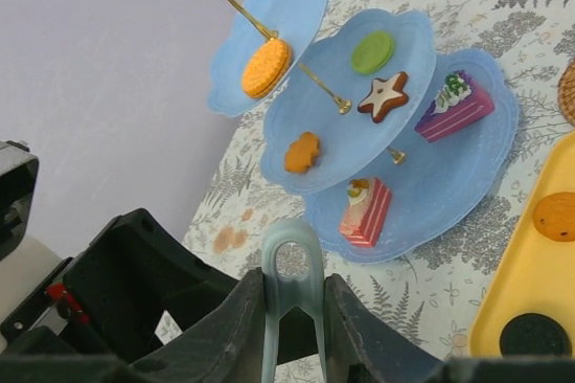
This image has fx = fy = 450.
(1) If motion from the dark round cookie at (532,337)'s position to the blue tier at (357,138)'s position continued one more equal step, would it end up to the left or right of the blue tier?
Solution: left
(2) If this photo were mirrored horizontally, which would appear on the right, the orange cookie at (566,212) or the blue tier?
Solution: the blue tier
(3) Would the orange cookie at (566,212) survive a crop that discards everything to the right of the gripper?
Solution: no
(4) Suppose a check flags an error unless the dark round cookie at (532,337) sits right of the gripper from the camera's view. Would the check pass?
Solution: yes
